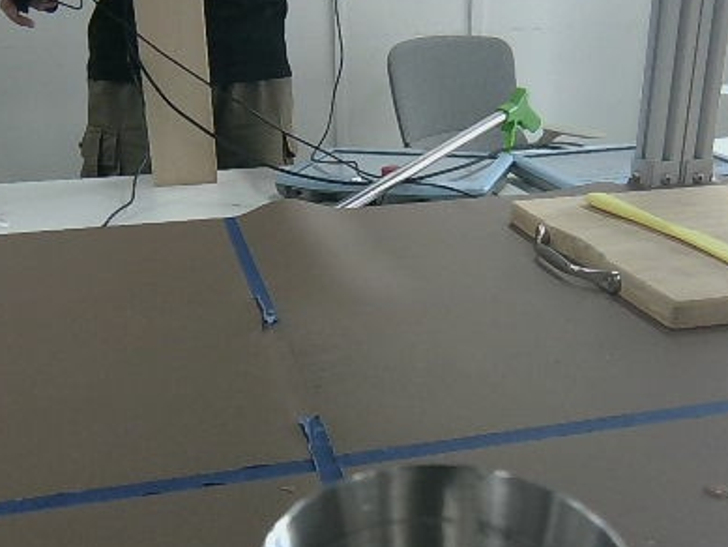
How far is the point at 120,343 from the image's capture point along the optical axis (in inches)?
18.79

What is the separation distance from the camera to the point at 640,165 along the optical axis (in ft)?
2.546

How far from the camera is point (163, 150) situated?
50.64 inches

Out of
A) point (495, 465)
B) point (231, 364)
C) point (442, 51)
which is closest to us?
point (495, 465)

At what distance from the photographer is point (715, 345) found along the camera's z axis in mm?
461

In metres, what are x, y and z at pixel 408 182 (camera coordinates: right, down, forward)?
(0.058, -0.117, 1.139)

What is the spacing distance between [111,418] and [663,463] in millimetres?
242

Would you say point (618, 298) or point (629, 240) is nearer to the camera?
point (618, 298)

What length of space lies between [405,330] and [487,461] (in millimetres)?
145

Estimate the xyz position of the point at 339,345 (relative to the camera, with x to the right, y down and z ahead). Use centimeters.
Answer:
(-1.3, 3.9, 47.0)

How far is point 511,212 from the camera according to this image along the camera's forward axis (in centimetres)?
69.0

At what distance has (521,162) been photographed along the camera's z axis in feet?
4.174

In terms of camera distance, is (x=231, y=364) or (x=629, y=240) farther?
(x=629, y=240)

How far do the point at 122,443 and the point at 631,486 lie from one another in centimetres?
21.4

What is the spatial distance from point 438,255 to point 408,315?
0.117 metres

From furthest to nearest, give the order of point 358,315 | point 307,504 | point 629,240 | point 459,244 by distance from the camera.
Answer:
1. point 459,244
2. point 629,240
3. point 358,315
4. point 307,504

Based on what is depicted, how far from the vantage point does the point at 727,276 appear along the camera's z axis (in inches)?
20.22

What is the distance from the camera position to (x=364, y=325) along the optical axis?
0.498 m

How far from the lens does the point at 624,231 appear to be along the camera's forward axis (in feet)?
1.983

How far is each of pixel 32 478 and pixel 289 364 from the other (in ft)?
0.468

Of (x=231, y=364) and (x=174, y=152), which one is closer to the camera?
(x=231, y=364)

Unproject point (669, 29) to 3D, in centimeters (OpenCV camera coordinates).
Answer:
(25.3, -20.2, 73.6)

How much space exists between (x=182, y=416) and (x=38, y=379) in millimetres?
90
